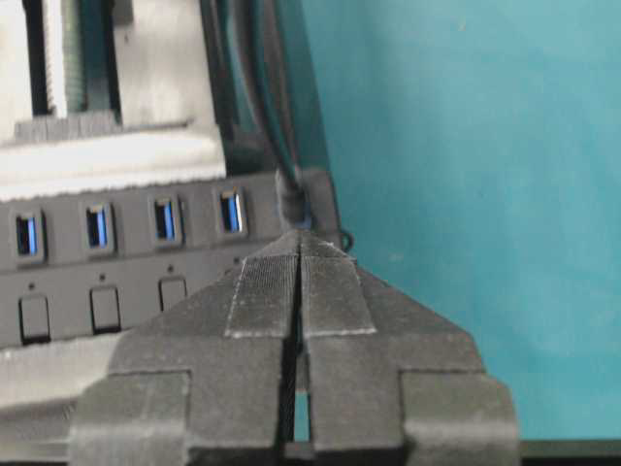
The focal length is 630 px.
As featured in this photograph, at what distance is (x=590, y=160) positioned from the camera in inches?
11.03

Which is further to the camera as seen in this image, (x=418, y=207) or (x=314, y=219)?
(x=418, y=207)

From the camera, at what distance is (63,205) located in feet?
0.643

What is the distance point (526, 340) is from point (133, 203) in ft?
0.548

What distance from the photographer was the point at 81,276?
192 millimetres

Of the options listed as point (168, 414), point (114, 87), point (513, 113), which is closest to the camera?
point (168, 414)

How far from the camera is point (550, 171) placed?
0.277m

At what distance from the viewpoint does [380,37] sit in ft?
0.920

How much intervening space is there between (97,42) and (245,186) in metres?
0.107

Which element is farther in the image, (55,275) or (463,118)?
(463,118)

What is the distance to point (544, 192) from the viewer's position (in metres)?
0.275

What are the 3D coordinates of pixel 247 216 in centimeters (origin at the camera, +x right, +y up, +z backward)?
(-1.9, 0.8, -20.3)

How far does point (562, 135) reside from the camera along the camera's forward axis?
28.1cm

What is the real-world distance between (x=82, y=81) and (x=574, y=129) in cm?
20.8

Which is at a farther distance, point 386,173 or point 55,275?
point 386,173

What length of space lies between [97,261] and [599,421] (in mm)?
206

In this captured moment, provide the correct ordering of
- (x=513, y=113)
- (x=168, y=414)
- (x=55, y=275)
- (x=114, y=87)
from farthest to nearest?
(x=513, y=113) > (x=114, y=87) > (x=55, y=275) > (x=168, y=414)

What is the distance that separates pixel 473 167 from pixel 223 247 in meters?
0.128

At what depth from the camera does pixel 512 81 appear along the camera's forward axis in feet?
0.930

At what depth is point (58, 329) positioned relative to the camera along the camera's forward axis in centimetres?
18.8

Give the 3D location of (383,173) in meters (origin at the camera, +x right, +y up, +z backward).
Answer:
(0.033, 0.029, -0.268)

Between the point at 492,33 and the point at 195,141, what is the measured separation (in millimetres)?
158

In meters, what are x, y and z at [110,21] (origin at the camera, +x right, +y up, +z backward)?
(-0.079, 0.088, -0.252)
